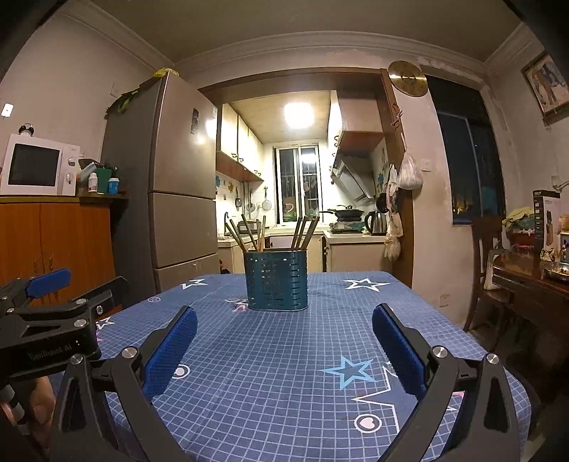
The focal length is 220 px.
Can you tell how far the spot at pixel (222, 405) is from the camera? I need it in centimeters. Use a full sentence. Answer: In camera coordinates, the spot at pixel (222, 405) has a depth of 19.1 centimeters.
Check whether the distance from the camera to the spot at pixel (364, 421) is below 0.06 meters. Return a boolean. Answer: false
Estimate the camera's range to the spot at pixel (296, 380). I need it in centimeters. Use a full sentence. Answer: The spot at pixel (296, 380) has a depth from the camera of 24.1 centimeters.
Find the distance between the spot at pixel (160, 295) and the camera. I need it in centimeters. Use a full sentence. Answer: Along the camera's viewing axis, the spot at pixel (160, 295) is 61.0 centimeters out.
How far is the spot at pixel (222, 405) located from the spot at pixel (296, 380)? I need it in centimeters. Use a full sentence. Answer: A string stretched from the spot at pixel (222, 405) to the spot at pixel (296, 380) would measure 9.9 centimeters.
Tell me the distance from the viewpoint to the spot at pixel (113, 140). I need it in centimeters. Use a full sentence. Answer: The spot at pixel (113, 140) lies at roughly 92.4 centimeters from the camera.
